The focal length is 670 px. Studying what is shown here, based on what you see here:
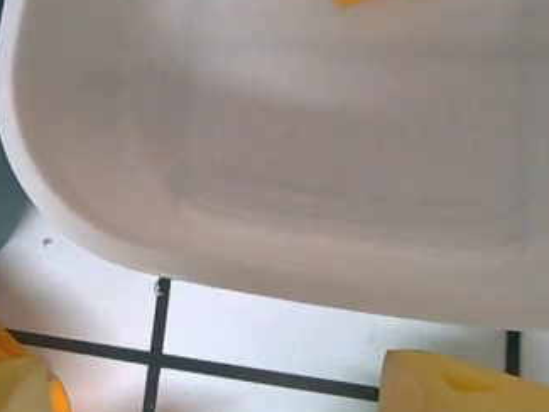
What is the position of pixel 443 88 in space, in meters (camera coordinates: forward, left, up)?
(0.201, -0.049, 0.035)

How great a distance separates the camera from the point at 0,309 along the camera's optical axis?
212 millimetres

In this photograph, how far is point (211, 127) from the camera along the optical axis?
208 millimetres

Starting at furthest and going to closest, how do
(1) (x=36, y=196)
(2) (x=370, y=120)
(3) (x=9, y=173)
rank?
(2) (x=370, y=120)
(3) (x=9, y=173)
(1) (x=36, y=196)

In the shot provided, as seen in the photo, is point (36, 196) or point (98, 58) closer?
point (36, 196)

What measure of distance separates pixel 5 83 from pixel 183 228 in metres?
0.074

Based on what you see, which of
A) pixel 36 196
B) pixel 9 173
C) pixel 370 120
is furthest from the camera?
pixel 370 120

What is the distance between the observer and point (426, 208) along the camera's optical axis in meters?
0.197

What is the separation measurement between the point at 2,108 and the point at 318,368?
11.3cm

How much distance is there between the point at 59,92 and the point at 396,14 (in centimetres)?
10.4

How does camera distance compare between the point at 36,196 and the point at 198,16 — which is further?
the point at 198,16

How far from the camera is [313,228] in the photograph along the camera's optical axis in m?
0.201

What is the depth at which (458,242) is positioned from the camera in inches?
7.68

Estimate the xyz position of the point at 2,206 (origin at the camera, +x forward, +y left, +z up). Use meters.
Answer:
(0.186, 0.079, 0.000)

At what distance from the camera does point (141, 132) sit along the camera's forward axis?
0.681 ft

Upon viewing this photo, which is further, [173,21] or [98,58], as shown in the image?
[173,21]

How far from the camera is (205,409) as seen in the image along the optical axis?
200mm

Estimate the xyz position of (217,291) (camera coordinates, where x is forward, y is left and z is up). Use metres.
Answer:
(0.204, 0.018, -0.025)

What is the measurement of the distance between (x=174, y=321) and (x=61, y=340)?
0.038 metres

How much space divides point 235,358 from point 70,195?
77mm

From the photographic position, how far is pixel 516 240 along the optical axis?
193 millimetres

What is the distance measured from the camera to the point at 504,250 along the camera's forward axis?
0.635ft
